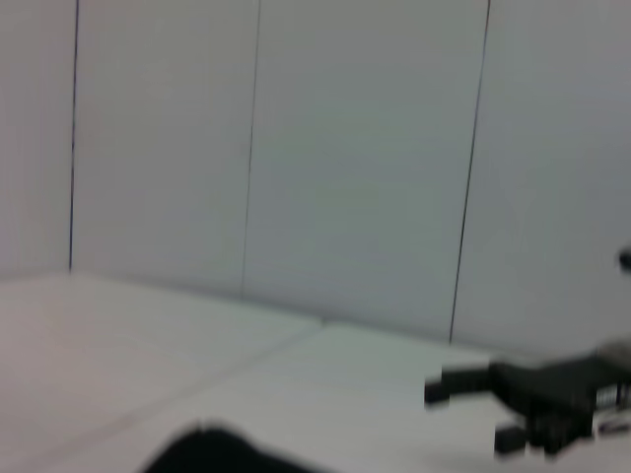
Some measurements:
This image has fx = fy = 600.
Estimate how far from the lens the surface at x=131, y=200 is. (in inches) 41.9
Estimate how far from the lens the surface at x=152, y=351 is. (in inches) 28.8
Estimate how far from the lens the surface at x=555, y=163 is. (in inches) 32.0
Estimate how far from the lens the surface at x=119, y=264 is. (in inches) 42.9
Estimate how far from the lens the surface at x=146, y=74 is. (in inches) 40.4
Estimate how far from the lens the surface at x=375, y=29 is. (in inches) 34.6
